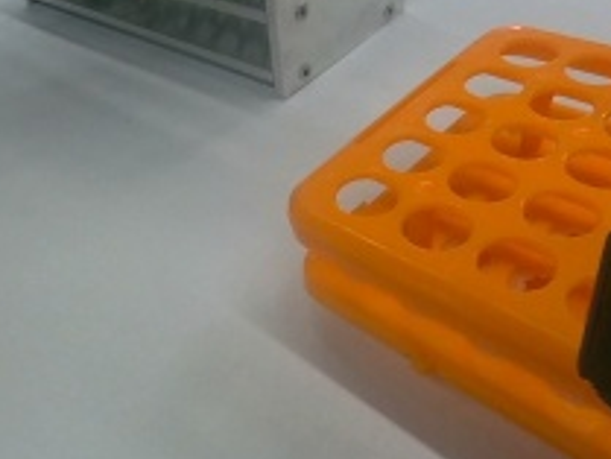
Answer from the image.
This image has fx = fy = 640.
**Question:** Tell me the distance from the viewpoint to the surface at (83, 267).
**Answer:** 0.241 m

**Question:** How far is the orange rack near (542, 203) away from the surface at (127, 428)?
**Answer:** 0.136 m

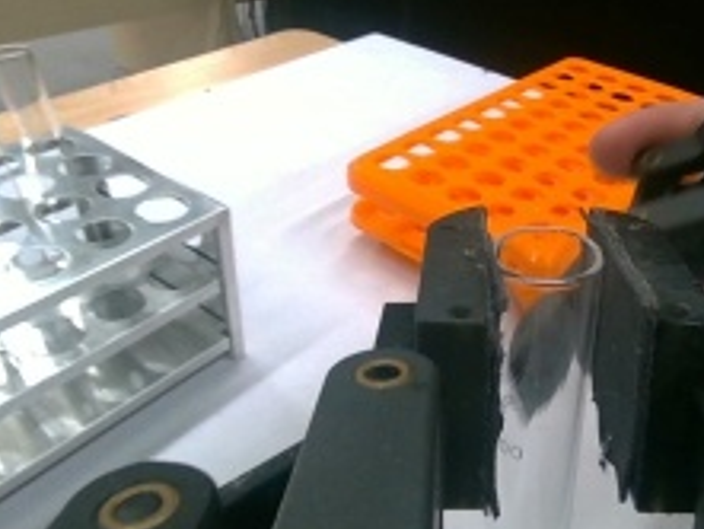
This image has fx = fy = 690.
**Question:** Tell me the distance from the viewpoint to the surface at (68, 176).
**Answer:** 0.282 m

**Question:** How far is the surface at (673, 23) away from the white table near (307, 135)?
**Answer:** 0.813 m

